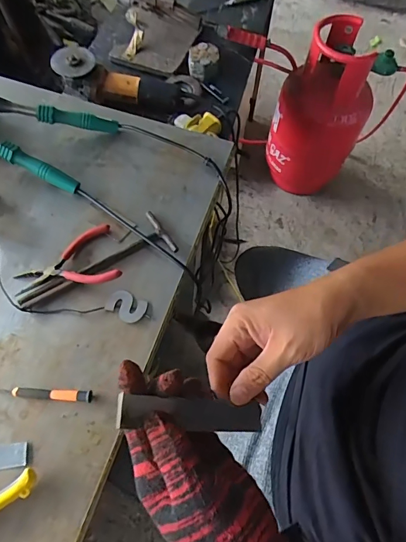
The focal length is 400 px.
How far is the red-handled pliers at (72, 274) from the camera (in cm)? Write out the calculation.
Edge pixels: (19, 295), (117, 269)
Physical span across the line of sight ≈ 14.3 cm
Span in the image = sqrt((117 - 19)^2 + (295 - 269)^2) = 101 px
Depth = focal length * physical span / span in the image = 400 * 14.3 / 101 = 56.6 cm
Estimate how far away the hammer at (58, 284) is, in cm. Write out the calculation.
Edge pixels: (15, 299), (173, 240)
Physical span across the line of sight ≈ 23.8 cm
Span in the image = sqrt((173 - 15)^2 + (299 - 240)^2) = 169 px
Depth = focal length * physical span / span in the image = 400 * 23.8 / 169 = 56.3 cm
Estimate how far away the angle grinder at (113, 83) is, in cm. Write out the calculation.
Edge pixels: (51, 56), (179, 108)
Physical span across the line of sight ≈ 30.5 cm
Span in the image = sqrt((179 - 51)^2 + (108 - 56)^2) = 138 px
Depth = focal length * physical span / span in the image = 400 * 30.5 / 138 = 88.4 cm
